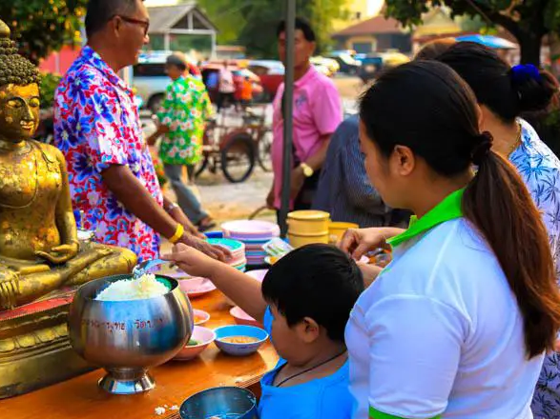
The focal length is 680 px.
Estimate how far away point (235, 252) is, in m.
2.699
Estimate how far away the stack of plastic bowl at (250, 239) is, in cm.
294.3
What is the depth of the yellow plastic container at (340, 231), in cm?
307.6
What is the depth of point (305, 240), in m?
2.922
